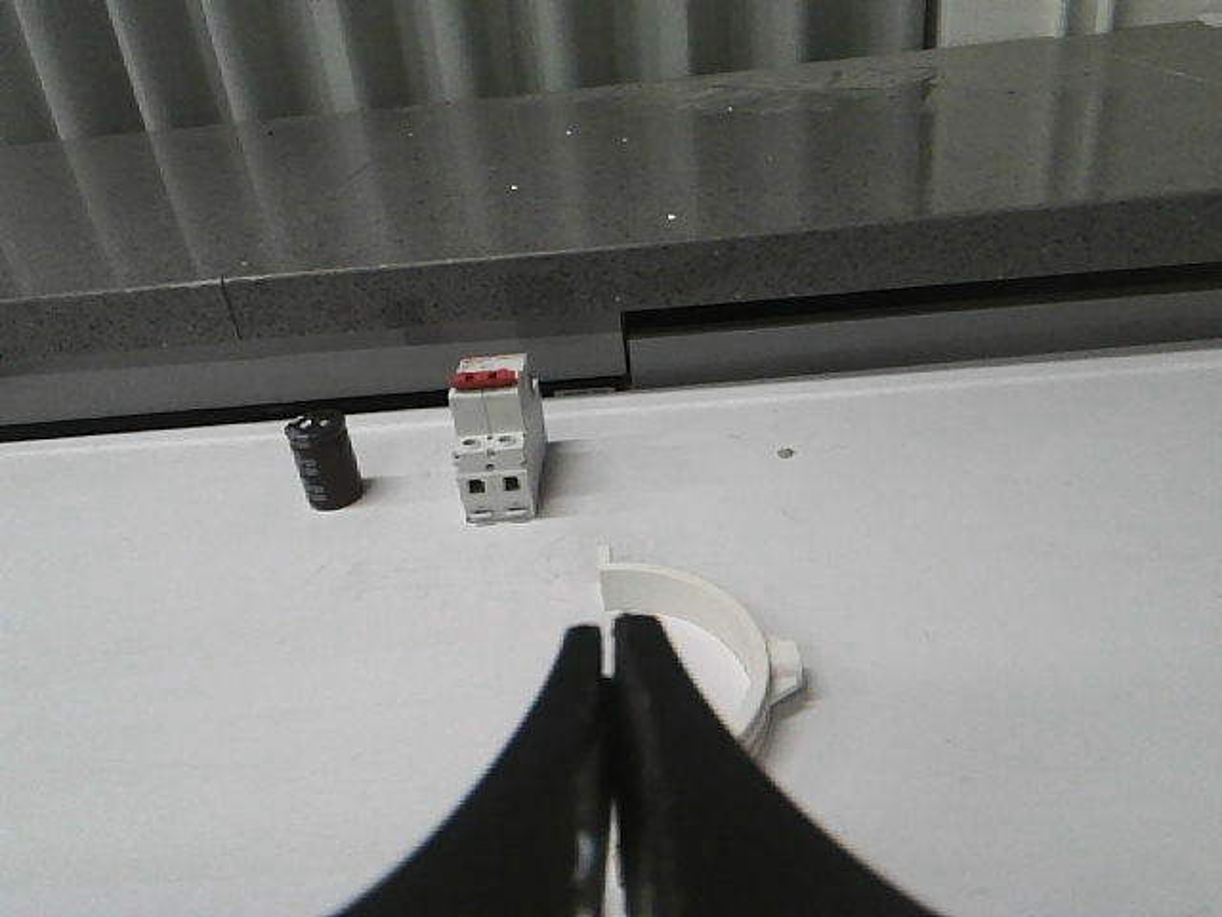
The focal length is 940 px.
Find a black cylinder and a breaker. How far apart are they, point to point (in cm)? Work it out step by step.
Black cylinder: at (319, 444), depth ≈ 48.5 cm
Breaker: at (493, 390), depth ≈ 45.6 cm
Difference in the image plane ≈ 9.6 cm
Depth difference = 48.5 − 45.6 = 2.9 cm
Straight-line distance = √(difference in the image plane² + depth difference²) = √(9.6² + 2.9²) = 10.0 cm
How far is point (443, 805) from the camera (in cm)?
32.5
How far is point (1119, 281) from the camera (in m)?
0.564
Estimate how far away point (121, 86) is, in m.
1.113
